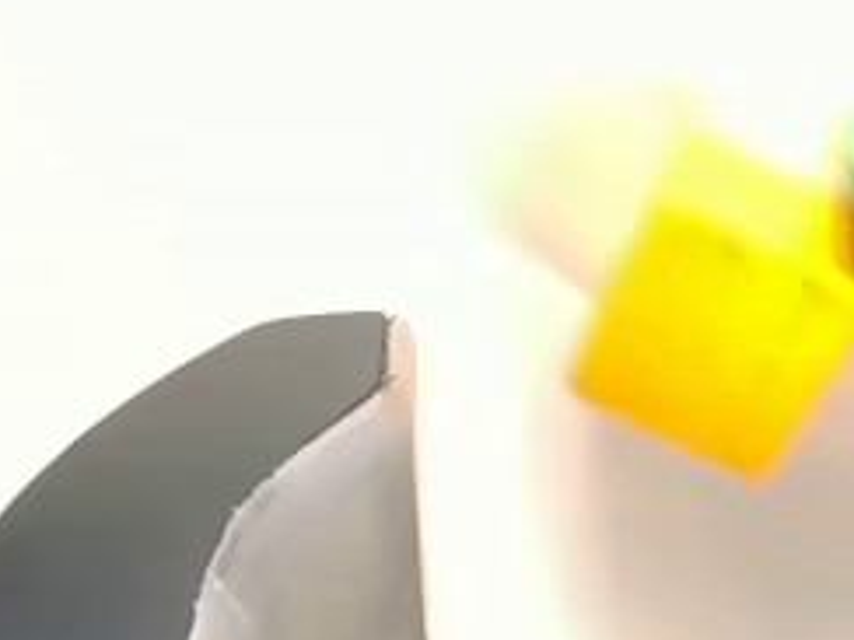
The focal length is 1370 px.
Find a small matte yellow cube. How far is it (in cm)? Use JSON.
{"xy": [740, 299], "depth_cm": 22.9}
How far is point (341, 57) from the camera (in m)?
0.268
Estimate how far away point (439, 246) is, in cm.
28.2
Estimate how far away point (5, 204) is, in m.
0.304
